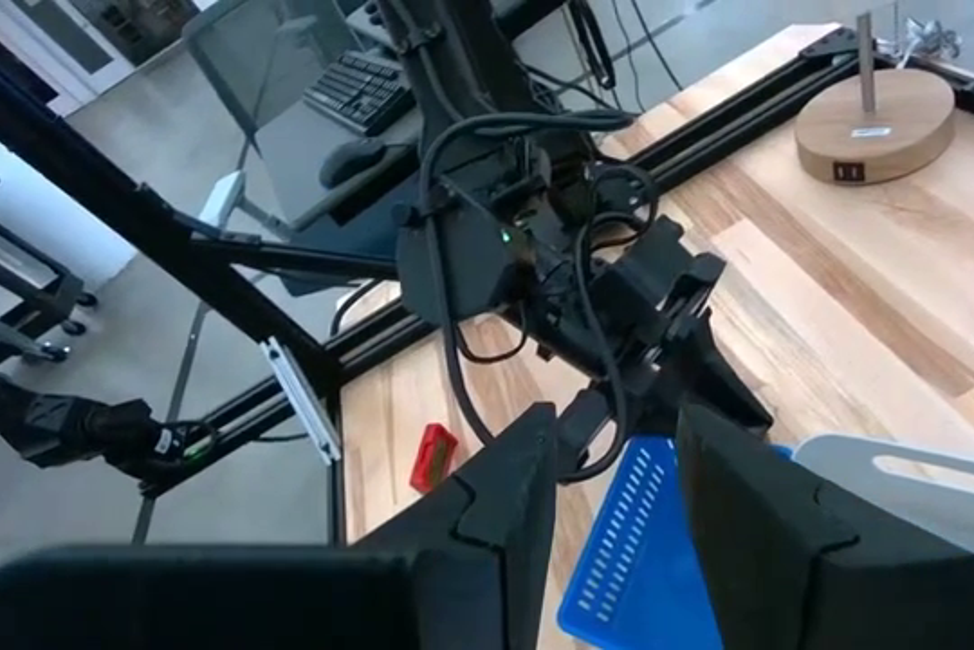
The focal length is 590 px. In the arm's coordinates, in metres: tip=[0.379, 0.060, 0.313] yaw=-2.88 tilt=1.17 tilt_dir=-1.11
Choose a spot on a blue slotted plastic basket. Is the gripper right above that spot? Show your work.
Blue slotted plastic basket: pixel (637, 605)
Where the gripper would land: below the image
Offset right in the image ≈ -0.105 m
Offset up in the image ≈ 0.081 m
Image right, in the arm's axes = (cos(yaw), sin(yaw)) = (cos(-2.88), sin(-2.88)) = (-0.966, -0.259)
Image up, in the arm's axes = (-sin(yaw), cos(yaw)) = (0.259, -0.966)
Move = offset right · image right + offset up · image up = -0.105 · (-0.966, -0.259) + 0.081 · (0.259, -0.966) = (0.122, -0.051) m
New position = tip + move = (0.379, 0.060) + (0.122, -0.051) = (0.501, 0.009) m
Distance to move = √(0.122² + (-0.051)²) = 0.132 m
Lined up (within 0.02 m)? 0.132 ≥ 0.02, so no
